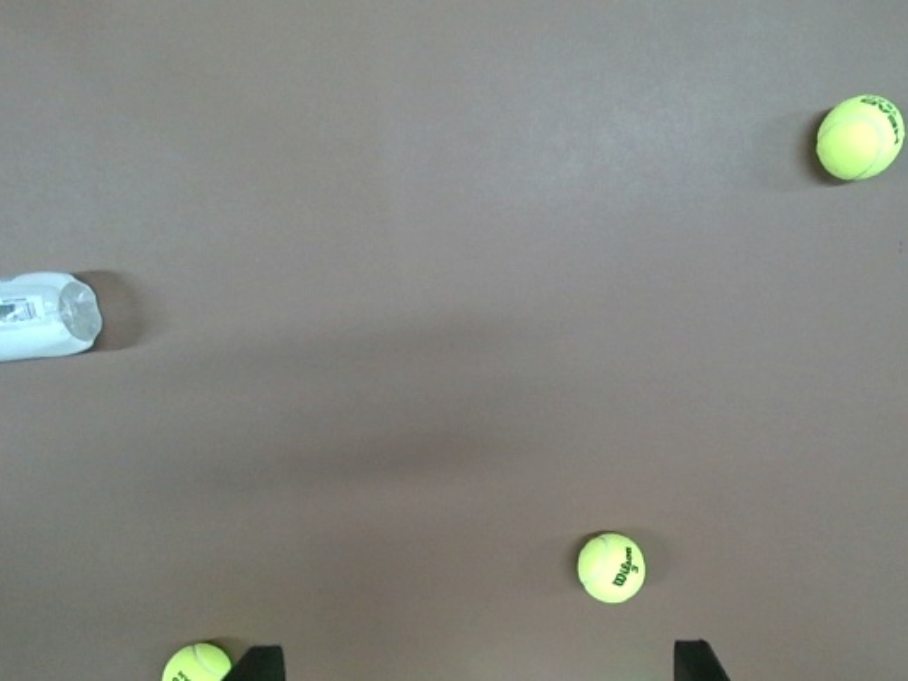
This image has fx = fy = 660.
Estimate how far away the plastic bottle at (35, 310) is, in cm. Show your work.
Real size ≈ 7.4 cm
Endpoints: (32, 273), (40, 358)
Size in the image = √((40 - 32)² + (358 - 273)²) = 85 px
Distance from the camera = focal length × real size / size in the image = 660 × 7.4 / 85 = 57.5 cm
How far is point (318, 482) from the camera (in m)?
0.68
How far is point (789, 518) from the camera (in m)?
0.69
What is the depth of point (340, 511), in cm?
69.0
